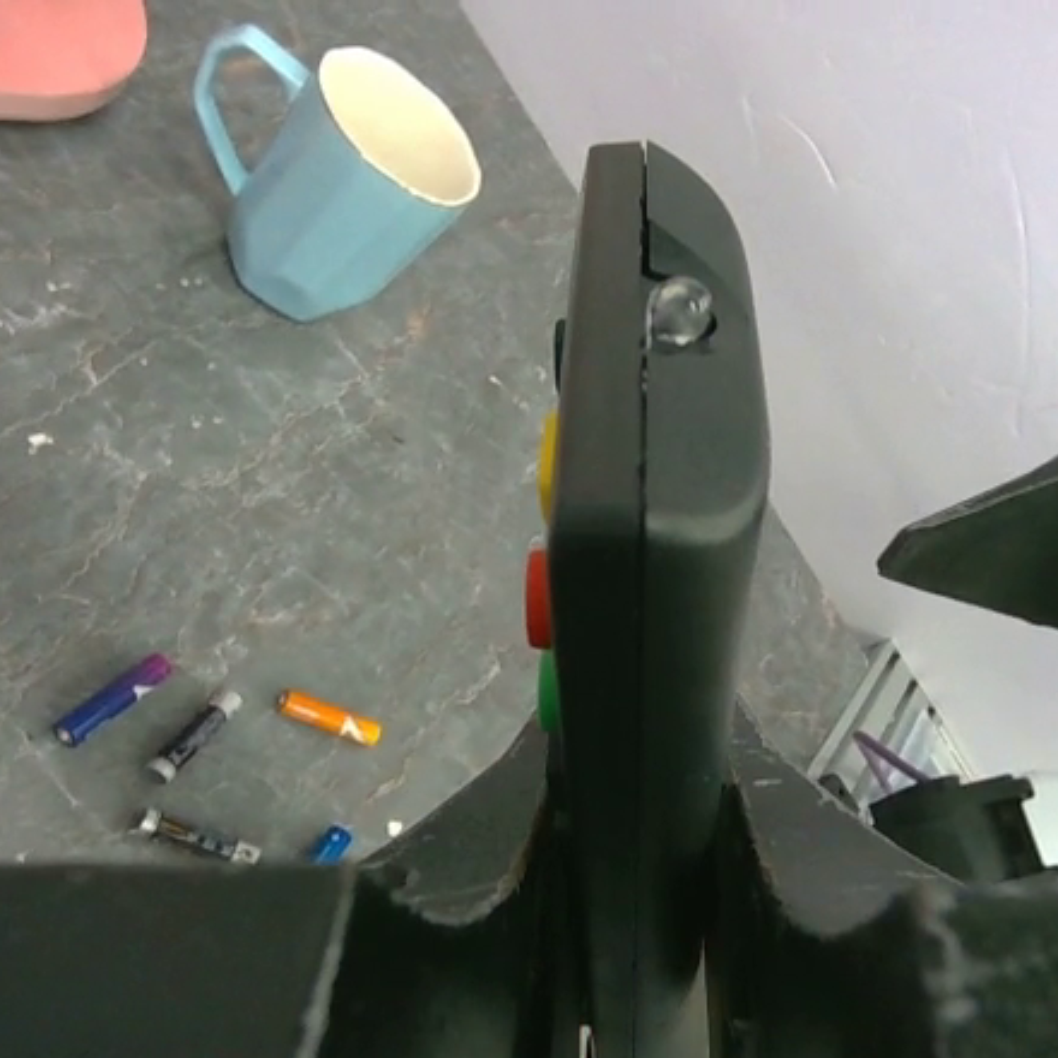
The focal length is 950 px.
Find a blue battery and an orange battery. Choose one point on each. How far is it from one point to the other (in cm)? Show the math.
Blue battery: at (152, 672), depth ~ 33.7 cm
Orange battery: at (301, 708), depth ~ 37.7 cm
Difference in the image plane ~ 4.3 cm
Depth difference = 37.7 - 33.7 = 4.0 cm
Total distance = sqrt(difference in the image plane**2 + depth difference**2) = sqrt(4.3**2 + 4.0**2) = 5.9 cm
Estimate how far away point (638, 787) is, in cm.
7.4
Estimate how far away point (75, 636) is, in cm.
33.2
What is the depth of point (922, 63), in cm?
65.3
